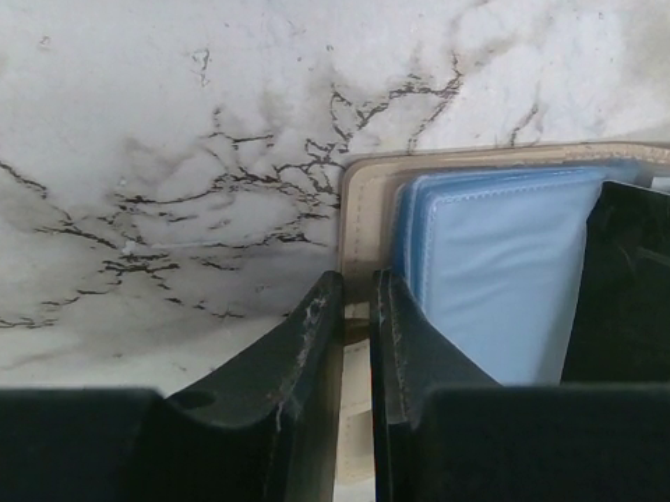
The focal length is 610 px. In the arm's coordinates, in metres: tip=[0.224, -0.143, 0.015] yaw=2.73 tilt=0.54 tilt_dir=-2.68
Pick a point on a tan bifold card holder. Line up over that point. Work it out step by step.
Tan bifold card holder: at (388, 176)
Going straight down, the gripper lands at: (356, 274)
Error right in the picture ≈ 0.008 m
Error up in the picture ≈ 0.026 m
Picture right, in the arm's axes = (cos(yaw), sin(yaw)) = (cos(2.73), sin(2.73)) = (-0.916, 0.400)
Picture up, in the arm's axes = (-sin(yaw), cos(yaw)) = (-0.400, -0.916)
Move = error right · picture right + error up · picture up = 0.008 · (-0.916, 0.400) + 0.026 · (-0.400, -0.916) = (-0.018, -0.021) m
Target = tip + move = (0.224, -0.143) + (-0.018, -0.021) = (0.206, -0.164) m
Length of the move = √((-0.018)² + (-0.021)²) = 0.028 m
Lined up already (within 0.02 m)? 0.028 ≥ 0.02, so no
